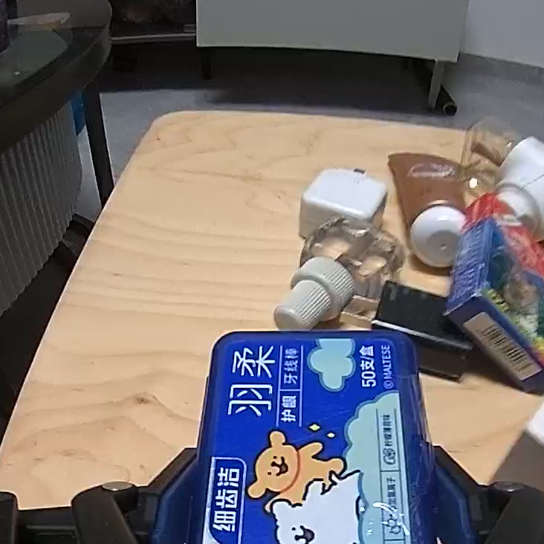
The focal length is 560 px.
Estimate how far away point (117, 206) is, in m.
0.318
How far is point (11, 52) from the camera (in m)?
0.362
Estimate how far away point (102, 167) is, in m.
0.719
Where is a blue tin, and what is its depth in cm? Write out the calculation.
Position in the image: (313, 505)
Endpoints: (196, 477), (433, 476)
Size in the image = sqrt((433 - 196)**2 + (477 - 476)**2) = 237 px
Actual size ~ 5.7 cm
Distance from the camera = focal length * actual size / size in the image = 560 * 5.7 / 237 = 13.5 cm
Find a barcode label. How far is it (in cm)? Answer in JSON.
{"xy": [494, 340], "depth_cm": 22.6}
